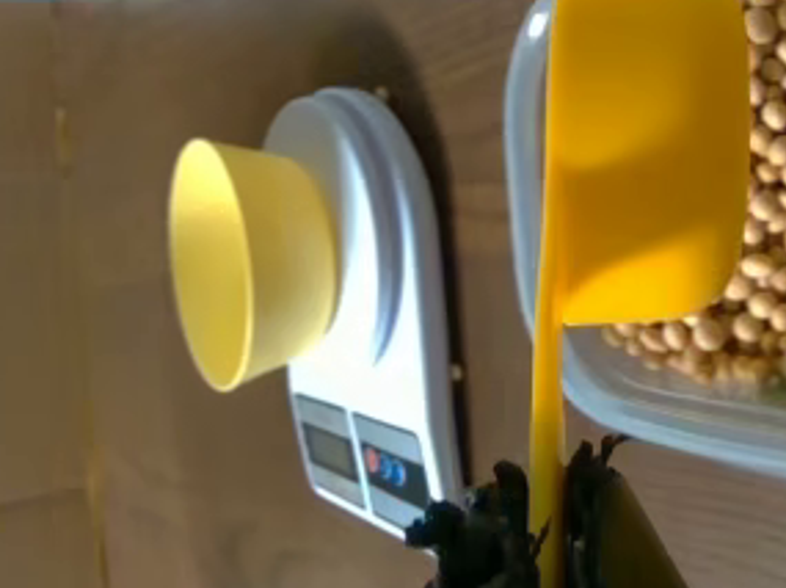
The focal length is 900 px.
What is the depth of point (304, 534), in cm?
57.4
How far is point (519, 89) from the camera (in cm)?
24.0
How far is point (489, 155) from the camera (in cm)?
37.8
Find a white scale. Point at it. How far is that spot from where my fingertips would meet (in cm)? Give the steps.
Where the fingertips would meet: pixel (525, 559), depth ≈ 9.5 cm
White scale: pixel (373, 404), depth ≈ 43.2 cm
Forward = object depth - fingertip depth = 43.2 - 9.5 = 33.7 cm
Right of the fingertips ≈ -7.4 cm
Down from the fingertips ≈ 4.9 cm
Total distance = √(forward² + right² + down²) = √(33.7² + (-7.4)² + 4.9²) = 34.8 cm
